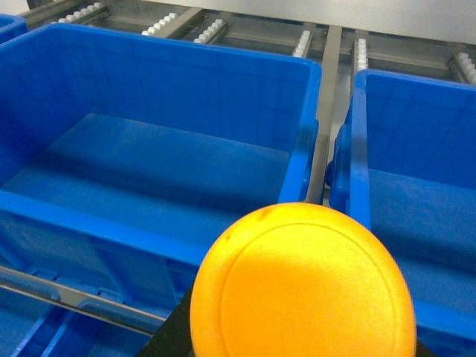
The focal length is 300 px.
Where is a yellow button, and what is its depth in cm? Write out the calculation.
Location: (301, 286)
Edges: (195, 279), (404, 279)
Size in pixels = 404 - 195 = 209 px
Real size ≈ 5.0 cm
Depth = focal length · real size / size in pixels = 300 · 5.0 / 209 = 7.2 cm
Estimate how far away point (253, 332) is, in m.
0.064
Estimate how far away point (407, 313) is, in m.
0.066
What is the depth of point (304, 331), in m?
0.064
